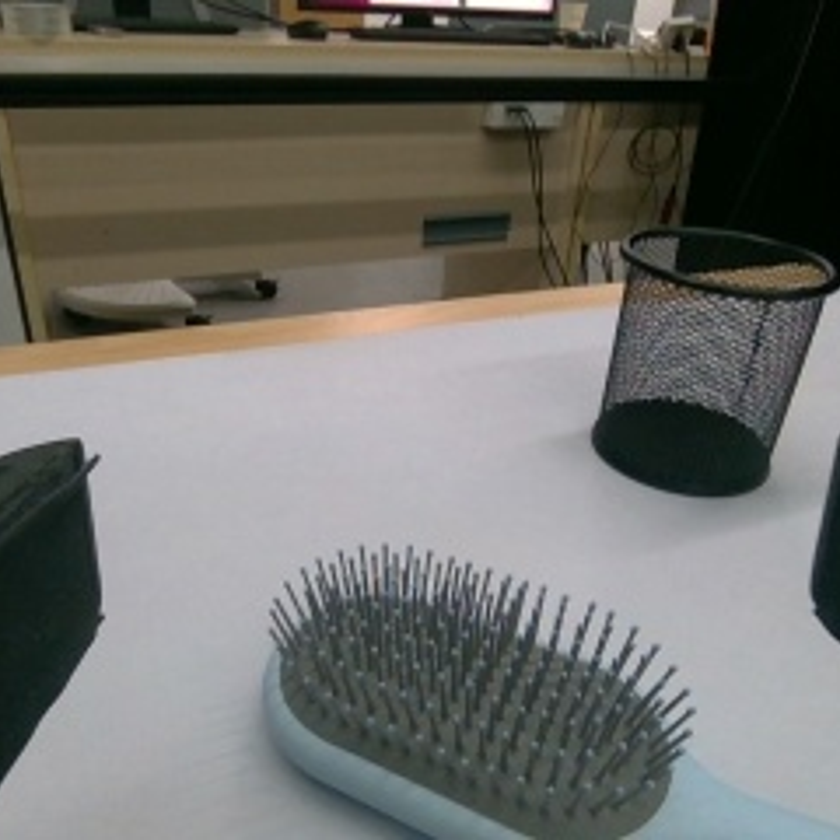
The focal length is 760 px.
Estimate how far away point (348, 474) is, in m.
0.34
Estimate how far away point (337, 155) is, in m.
1.48
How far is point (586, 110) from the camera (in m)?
1.58
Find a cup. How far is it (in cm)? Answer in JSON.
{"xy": [726, 292], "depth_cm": 29.2}
